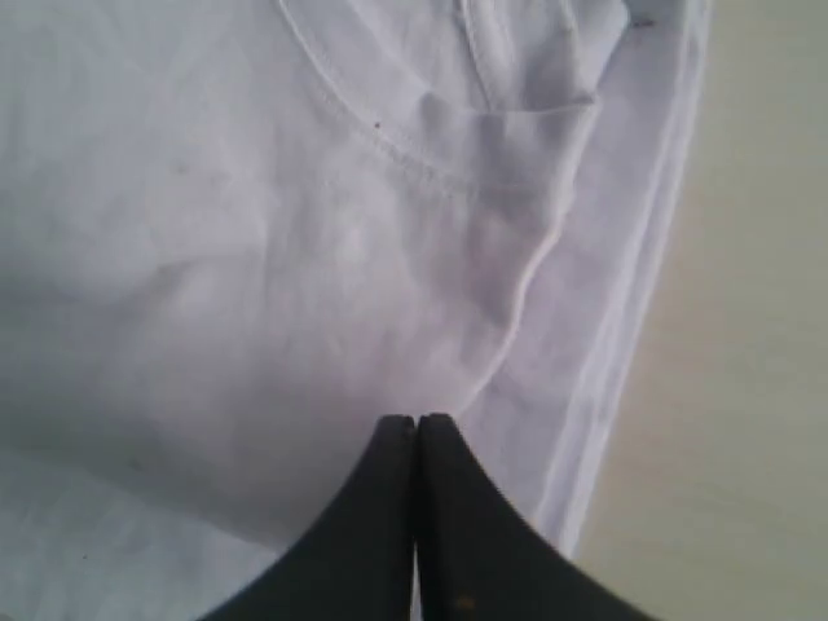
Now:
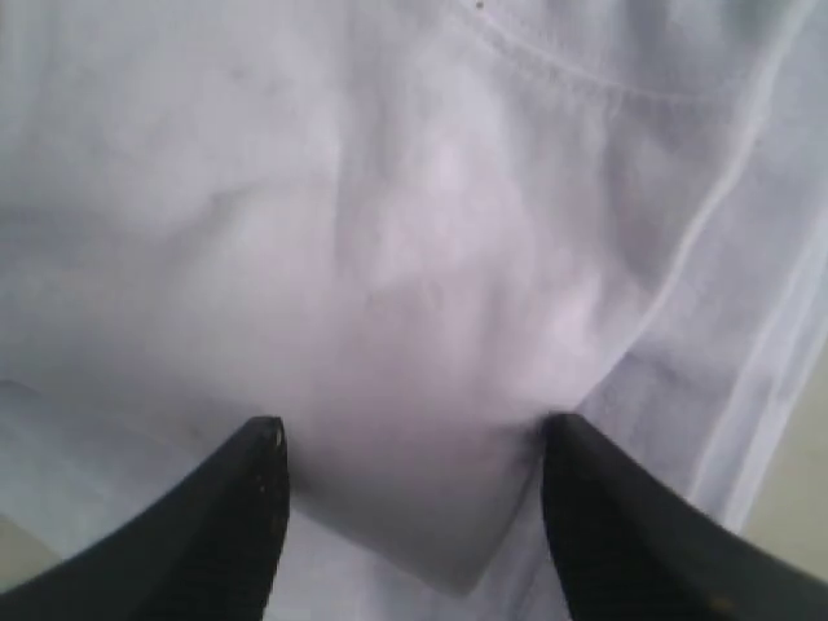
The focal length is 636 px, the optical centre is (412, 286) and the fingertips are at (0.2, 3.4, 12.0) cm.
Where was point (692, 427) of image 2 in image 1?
[541, 445]
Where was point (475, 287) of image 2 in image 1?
[372, 336]
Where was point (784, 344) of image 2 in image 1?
[599, 378]
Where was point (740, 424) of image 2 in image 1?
[575, 442]
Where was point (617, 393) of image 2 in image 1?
[487, 421]
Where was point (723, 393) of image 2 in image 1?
[560, 416]
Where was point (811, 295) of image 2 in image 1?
[614, 342]
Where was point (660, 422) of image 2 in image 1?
[519, 443]
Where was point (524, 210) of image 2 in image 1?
[411, 274]
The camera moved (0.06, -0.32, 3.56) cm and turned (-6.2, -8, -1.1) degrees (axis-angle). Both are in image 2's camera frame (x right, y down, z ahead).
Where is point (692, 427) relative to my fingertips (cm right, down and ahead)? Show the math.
Match in image 1: (541, 445)
Lens distortion: small
Without the rotation = (541, 445) rotated by (6.2, 8, 1.1) degrees = (630, 381)
Shift in x = 630 - 692 = -62 px
Pixels from centre = 630 - 412 = 218 px
Depth = (focal length × move right - pixels from centre × move ahead) / shift = (636 × 0.06 - 218 × 3.56) / (-62) = (38.16 - 776.08) / (-62) = -737.92 / (-62) = 11.9 cm
Right of the camera = (x - centre x) × depth / focal length = (692 - 412) × 11.9 / 636 = 5.2 cm
Down from the camera = (y - centre y) × depth / focal length = (427 - 286) × 11.9 / 636 = 2.6 cm
Offset = (right, down, depth) - fingertips = (5.2, 2.6, 11.9) - (0.2, 3.4, 12.0) = (5.0, -0.8, -0.1) cm
If I closed now, would that point be between the fingertips? no
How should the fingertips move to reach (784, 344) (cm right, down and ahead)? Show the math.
Match in image 1: (599, 378)
Lens distortion: small
Without the rotation = (599, 378) rotated by (6.2, 8, 1.1) degrees = (697, 316)
Shift in x = 697 - 784 = -87 px
Pixels from centre = 697 - 412 = 285 px
Depth = (focal length × move right - pixels from centre × move ahead) / shift = (636 × 0.06 - 285 × 3.56) / (-87) = (38.16 - 1014.6) / (-87) = -976.44 / (-87) = 11.2 cm
Right of the camera = (x - centre x) × depth / focal length = (784 - 412) × 11.2 / 636 = 6.6 cm
Down from the camera = (y - centre y) × depth / focal length = (344 - 286) × 11.2 / 636 = 1.0 cm
Offset = (right, down, depth) - fingertips = (6.6, 1.0, 11.2) - (0.2, 3.4, 12.0) = (6.4, -2.4, -0.8) cm
If I closed now, would that point be between the fingertips? no
